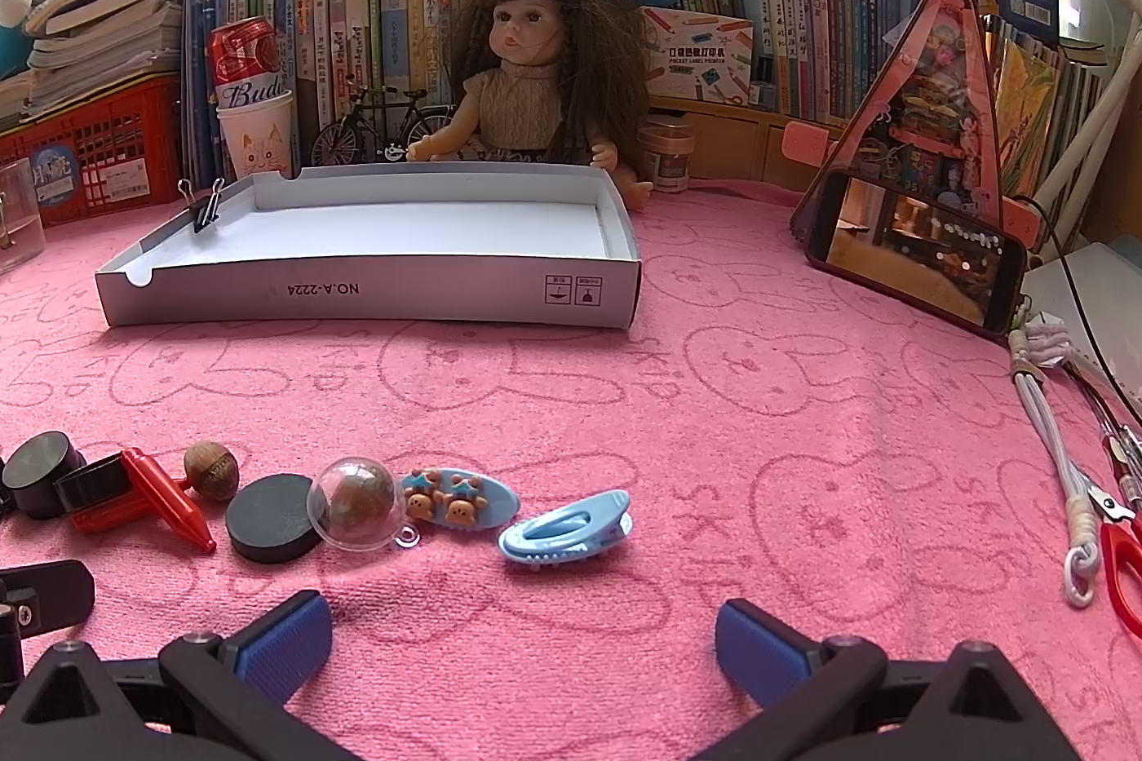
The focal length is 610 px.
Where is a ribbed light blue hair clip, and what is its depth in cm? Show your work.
Position in the image: (565, 538)
Edges: (505, 558), (628, 513)
Apparent size = sqrt((628 - 505)^2 + (558 - 513)^2) = 131 px
Actual size ≈ 3.7 cm
Distance = focal length * actual size / apparent size = 610 * 3.7 / 131 = 17.2 cm
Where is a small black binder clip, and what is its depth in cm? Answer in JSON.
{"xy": [208, 208], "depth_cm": 37.0}
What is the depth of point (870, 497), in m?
0.198
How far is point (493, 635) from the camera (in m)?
0.155
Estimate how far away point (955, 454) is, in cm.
22.3
